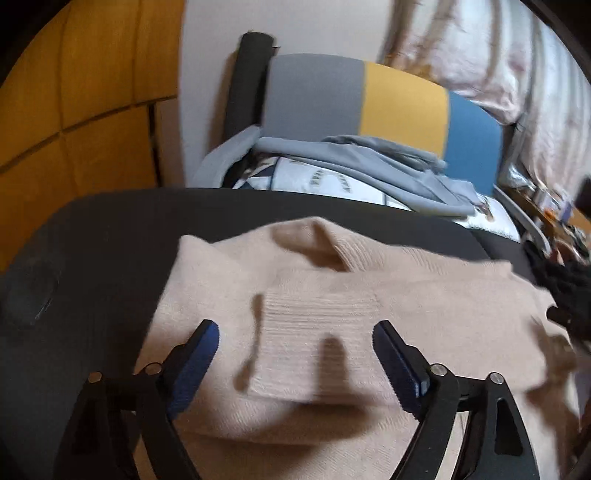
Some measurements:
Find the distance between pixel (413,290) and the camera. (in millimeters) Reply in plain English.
Relative to the camera, pixel (413,290) sits at a depth of 161mm.

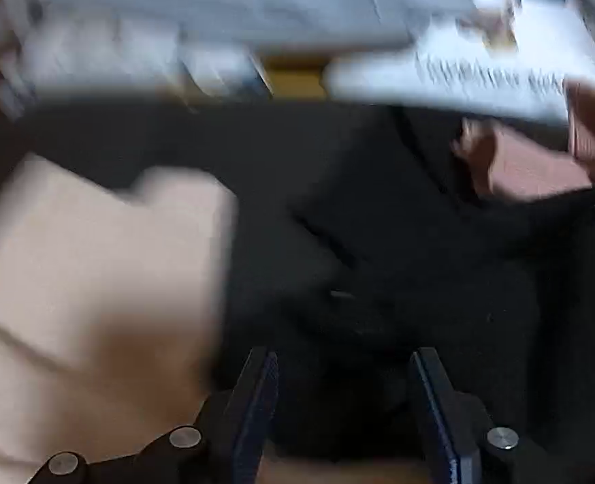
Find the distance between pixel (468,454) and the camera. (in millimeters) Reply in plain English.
Relative to the camera, pixel (468,454) sits at a depth of 68mm.

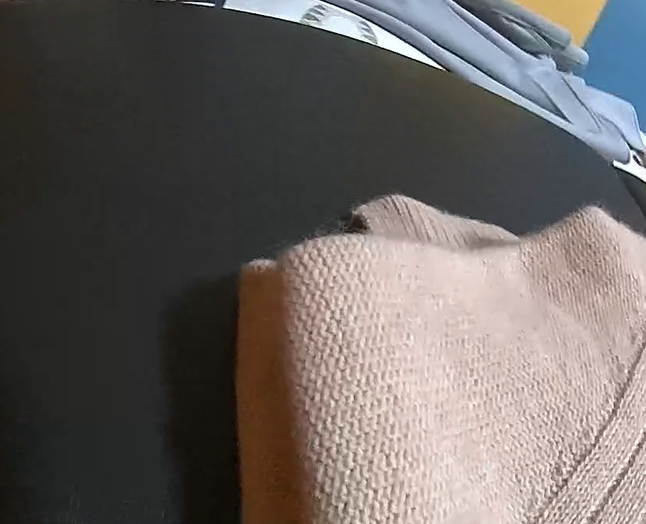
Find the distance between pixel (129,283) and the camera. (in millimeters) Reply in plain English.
Relative to the camera, pixel (129,283) sits at a depth of 160mm.

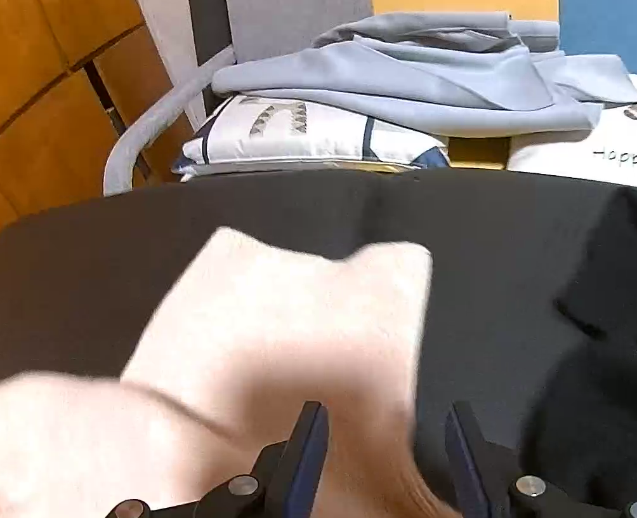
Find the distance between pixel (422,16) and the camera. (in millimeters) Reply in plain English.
Relative to the camera, pixel (422,16) sits at a depth of 591mm.

